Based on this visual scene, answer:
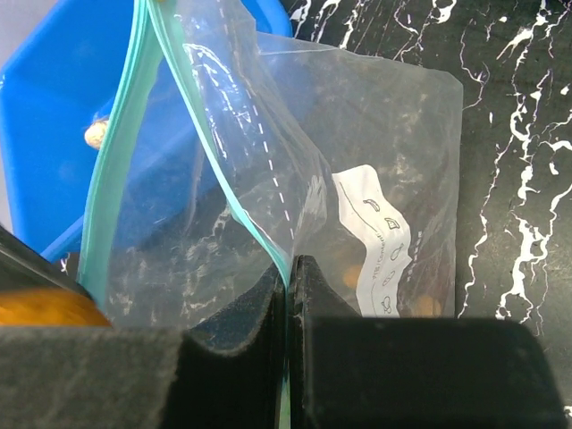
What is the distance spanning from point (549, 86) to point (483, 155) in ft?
0.254

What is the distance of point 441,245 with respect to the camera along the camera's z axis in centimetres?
33.0

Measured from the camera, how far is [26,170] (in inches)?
19.71

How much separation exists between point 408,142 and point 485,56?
0.347ft

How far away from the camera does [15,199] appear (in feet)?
1.552

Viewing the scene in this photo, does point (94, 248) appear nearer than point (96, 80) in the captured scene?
Yes

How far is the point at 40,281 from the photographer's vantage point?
0.432 ft

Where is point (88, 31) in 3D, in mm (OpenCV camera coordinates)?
(-259, -240, 525)

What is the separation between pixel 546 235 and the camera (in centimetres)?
29.7

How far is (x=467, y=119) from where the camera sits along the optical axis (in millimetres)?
344

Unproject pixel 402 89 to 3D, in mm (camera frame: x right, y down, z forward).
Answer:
(114, -122, 373)

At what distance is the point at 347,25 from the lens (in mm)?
427

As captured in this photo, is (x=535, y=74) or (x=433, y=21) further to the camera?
(x=433, y=21)

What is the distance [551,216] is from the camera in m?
0.298

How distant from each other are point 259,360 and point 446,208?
11.90 inches

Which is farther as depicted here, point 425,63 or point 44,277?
point 425,63

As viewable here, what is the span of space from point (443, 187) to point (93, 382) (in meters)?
0.348

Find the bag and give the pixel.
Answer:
(363, 152)
